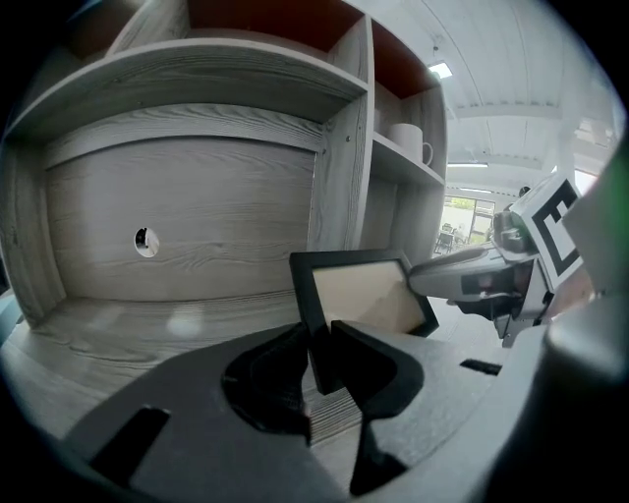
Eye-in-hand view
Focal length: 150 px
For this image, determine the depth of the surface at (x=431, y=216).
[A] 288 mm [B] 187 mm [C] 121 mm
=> [A] 288 mm
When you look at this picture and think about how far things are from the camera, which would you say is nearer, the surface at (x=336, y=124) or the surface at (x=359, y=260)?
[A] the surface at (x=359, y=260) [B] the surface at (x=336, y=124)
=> [A] the surface at (x=359, y=260)
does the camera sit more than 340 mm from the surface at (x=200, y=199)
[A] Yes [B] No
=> [B] No
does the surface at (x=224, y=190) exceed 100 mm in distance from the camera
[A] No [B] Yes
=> [B] Yes
